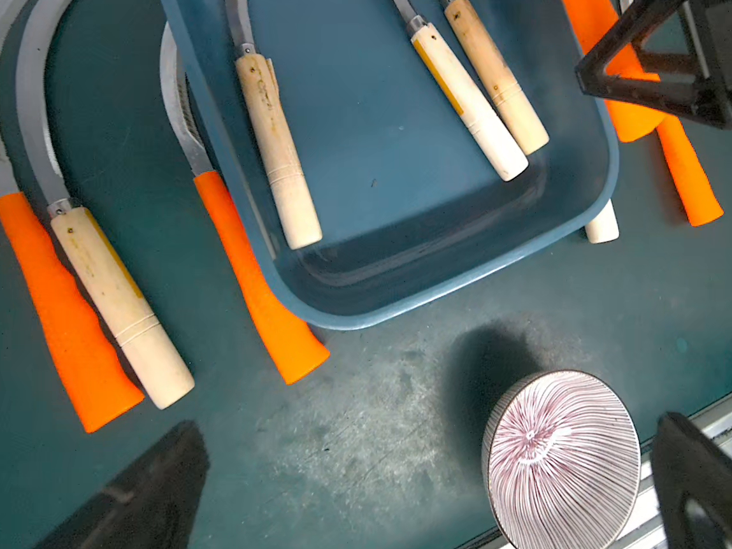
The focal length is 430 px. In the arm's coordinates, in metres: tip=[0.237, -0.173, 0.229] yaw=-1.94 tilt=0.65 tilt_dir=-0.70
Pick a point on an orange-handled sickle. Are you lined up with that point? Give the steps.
Orange-handled sickle: at (298, 351)
Where the gripper would land if it went straight down: (339, 334)
Offset right in the image ≈ -0.028 m
Offset up in the image ≈ -0.008 m
Image right, in the arm's axes = (cos(yaw), sin(yaw)) = (cos(-1.94), sin(-1.94)) = (-0.361, -0.933)
Image up, in the arm's axes = (-sin(yaw), cos(yaw)) = (0.933, -0.361)
Move = offset right · image right + offset up · image up = -0.028 · (-0.361, -0.933) + (-0.008) · (0.933, -0.361) = (0.003, 0.029) m
Goal = tip + move = (0.237, -0.173) + (0.003, 0.029) = (0.240, -0.144) m
Length of the move = √(0.003² + 0.029²) = 0.029 m
Lined up (within 0.02 m)? 0.029 ≥ 0.02, so no
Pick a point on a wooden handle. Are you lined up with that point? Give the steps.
Wooden handle: at (255, 70)
Where the gripper would land if it went straight down: (339, 334)
Offset right in the image ≈ -0.063 m
Offset up in the image ≈ 0.170 m
Image right, in the arm's axes = (cos(yaw), sin(yaw)) = (cos(-1.94), sin(-1.94)) = (-0.361, -0.933)
Image up, in the arm's axes = (-sin(yaw), cos(yaw)) = (0.933, -0.361)
Move = offset right · image right + offset up · image up = -0.063 · (-0.361, -0.933) + 0.170 · (0.933, -0.361) = (0.181, -0.003) m
Goal = tip + move = (0.237, -0.173) + (0.181, -0.003) = (0.418, -0.176) m
Length of the move = √(0.181² + (-0.003)²) = 0.181 m
Lined up (within 0.02 m)? 0.181 ≥ 0.02, so no
